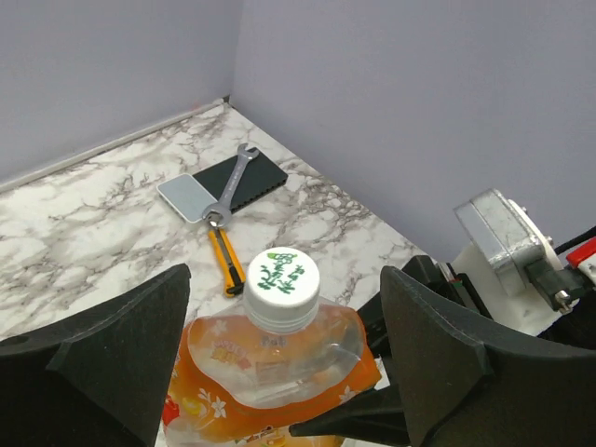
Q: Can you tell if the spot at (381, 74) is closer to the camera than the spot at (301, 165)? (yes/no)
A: yes
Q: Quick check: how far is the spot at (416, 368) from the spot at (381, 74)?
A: It comes to 640 millimeters.
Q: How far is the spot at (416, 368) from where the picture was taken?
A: Roughly 106 millimeters from the viewpoint.
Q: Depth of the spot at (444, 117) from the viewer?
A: The camera is 625 millimeters from the spot at (444, 117).
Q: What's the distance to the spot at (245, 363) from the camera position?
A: The spot at (245, 363) sits about 155 millimeters away.
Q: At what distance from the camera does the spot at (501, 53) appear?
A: 527 millimeters.
